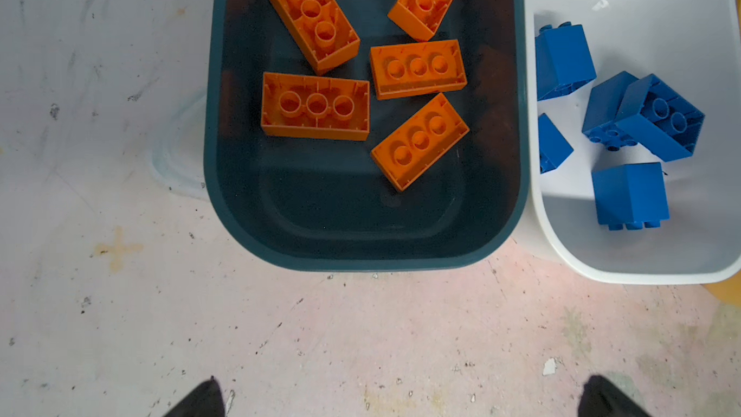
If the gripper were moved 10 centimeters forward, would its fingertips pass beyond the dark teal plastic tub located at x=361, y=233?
No
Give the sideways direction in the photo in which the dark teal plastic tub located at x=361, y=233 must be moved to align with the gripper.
Right
